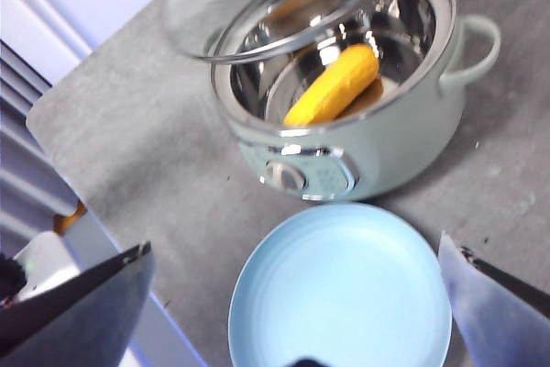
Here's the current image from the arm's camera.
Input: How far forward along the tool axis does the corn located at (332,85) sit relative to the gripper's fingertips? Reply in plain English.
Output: Counting only the direction the gripper points, the corn located at (332,85) is ahead of the jaw tips by 31.2 centimeters.
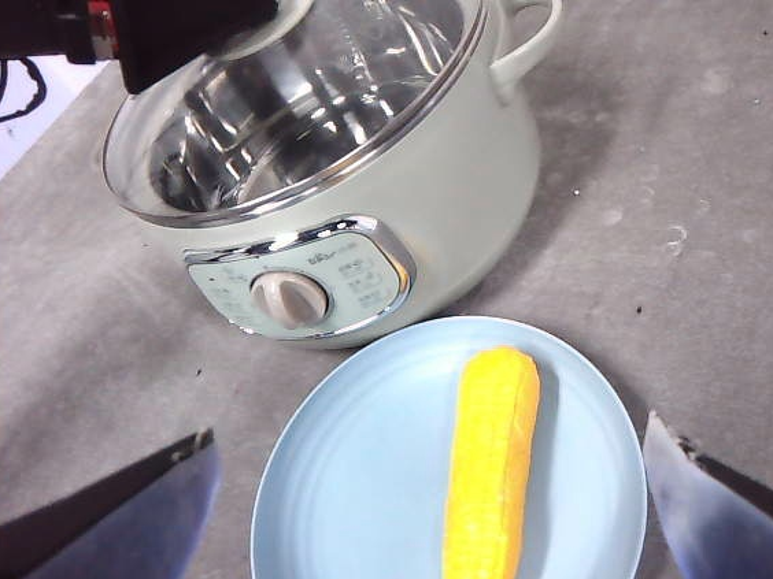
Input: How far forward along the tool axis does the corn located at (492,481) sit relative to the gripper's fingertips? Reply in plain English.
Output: Counting only the direction the gripper points, the corn located at (492,481) is ahead of the jaw tips by 11.8 centimeters.
